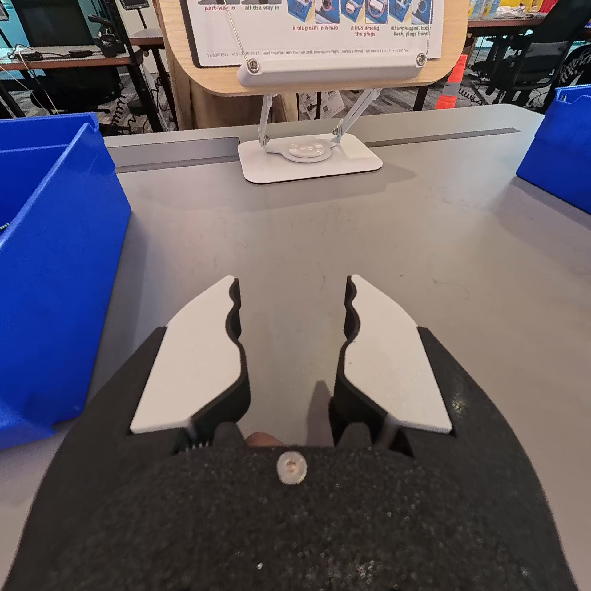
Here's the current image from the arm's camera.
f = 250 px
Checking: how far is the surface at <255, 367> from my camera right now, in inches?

7.4 inches

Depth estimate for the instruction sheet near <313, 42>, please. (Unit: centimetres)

26.6 centimetres

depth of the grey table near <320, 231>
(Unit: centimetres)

29.6 centimetres

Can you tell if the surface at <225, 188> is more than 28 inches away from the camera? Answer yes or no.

no

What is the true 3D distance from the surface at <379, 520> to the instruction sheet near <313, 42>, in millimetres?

383 millimetres

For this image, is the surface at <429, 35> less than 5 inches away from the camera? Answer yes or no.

no

